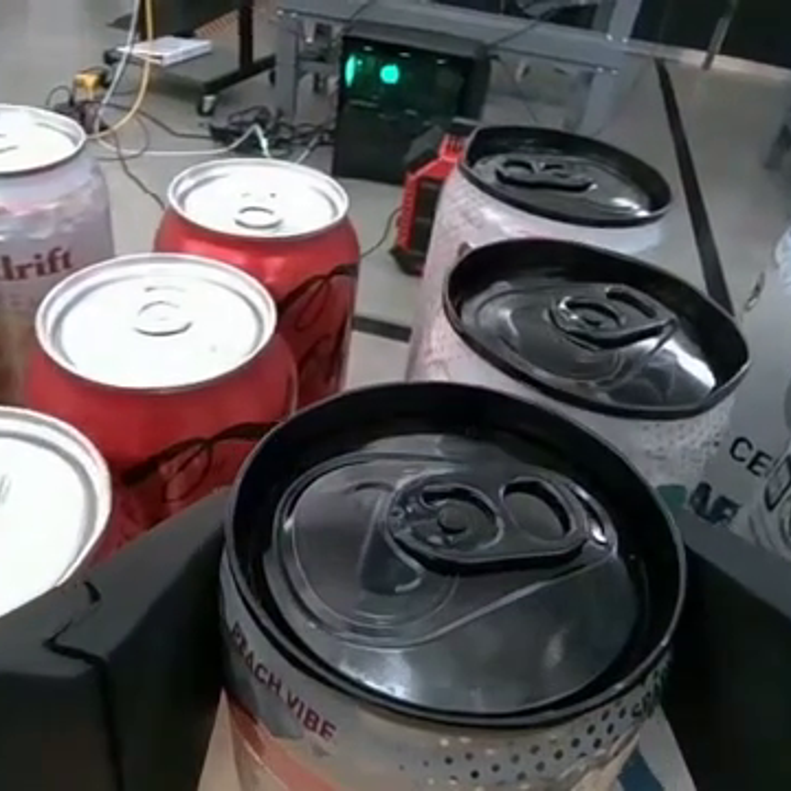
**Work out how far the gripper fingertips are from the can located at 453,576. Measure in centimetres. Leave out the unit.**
2.4

